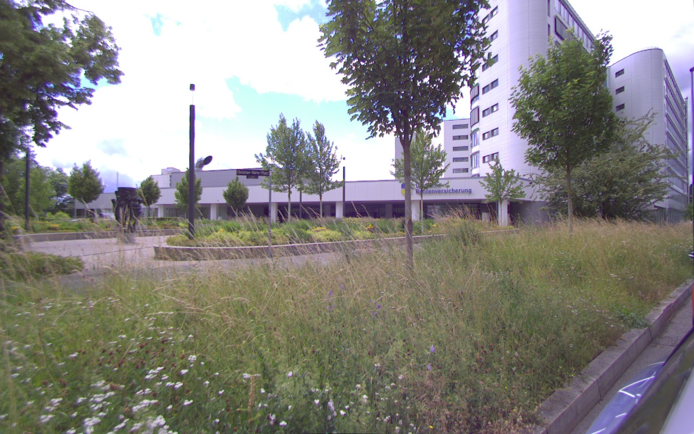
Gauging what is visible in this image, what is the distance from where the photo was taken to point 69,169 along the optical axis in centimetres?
3046

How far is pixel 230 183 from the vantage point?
4241 centimetres

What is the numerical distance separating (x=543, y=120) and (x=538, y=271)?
24.8 ft

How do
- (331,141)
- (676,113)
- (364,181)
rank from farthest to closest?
(676,113) > (364,181) > (331,141)

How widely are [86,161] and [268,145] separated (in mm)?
20384

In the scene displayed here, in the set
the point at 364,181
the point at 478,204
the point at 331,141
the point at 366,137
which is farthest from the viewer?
the point at 478,204

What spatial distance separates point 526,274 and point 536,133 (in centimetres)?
740

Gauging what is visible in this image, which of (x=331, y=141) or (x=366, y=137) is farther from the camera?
(x=331, y=141)

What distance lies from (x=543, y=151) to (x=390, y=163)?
10.3 m

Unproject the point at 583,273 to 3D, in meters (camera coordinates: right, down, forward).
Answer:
(4.24, 1.04, 6.32)

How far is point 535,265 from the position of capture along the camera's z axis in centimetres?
606

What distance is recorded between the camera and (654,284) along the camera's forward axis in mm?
6456

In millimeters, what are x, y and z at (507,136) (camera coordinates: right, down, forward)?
(21770, -9696, 47299)

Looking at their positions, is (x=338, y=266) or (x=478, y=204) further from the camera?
(x=478, y=204)

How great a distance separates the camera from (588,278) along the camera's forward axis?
21.2ft

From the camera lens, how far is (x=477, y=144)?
5397 centimetres

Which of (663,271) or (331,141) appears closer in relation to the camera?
(663,271)

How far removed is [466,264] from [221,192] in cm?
4844

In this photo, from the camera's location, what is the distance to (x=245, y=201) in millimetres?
50033

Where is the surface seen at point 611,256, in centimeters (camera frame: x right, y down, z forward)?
(554, 87, 739)

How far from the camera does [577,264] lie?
661 cm

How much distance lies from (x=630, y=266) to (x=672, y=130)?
85.3 metres

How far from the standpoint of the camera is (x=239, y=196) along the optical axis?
4224cm
